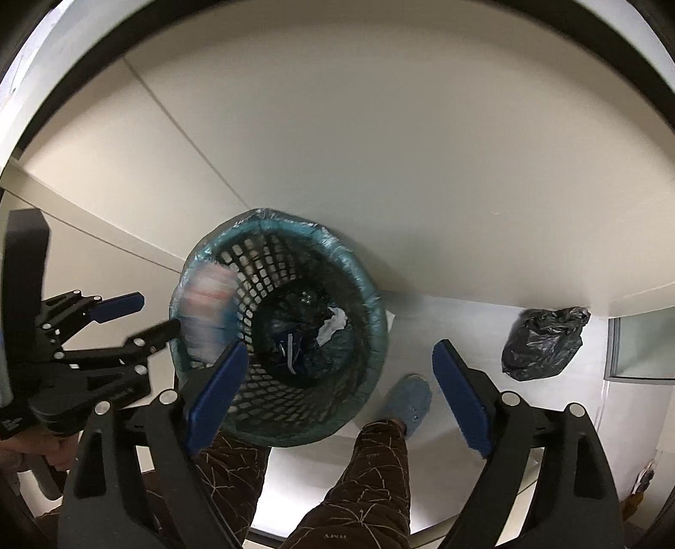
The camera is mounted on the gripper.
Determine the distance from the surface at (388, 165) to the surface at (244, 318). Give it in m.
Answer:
I get 0.371 meters.
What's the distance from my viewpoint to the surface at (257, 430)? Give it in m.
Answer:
0.269 meters or so.
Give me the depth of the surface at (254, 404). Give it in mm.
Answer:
The depth is 328 millimeters.
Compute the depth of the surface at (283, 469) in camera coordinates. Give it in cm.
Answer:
I'd estimate 71.9 centimeters.
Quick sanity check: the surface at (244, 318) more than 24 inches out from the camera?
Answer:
no
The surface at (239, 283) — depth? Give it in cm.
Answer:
The surface at (239, 283) sits about 40.1 centimeters away.
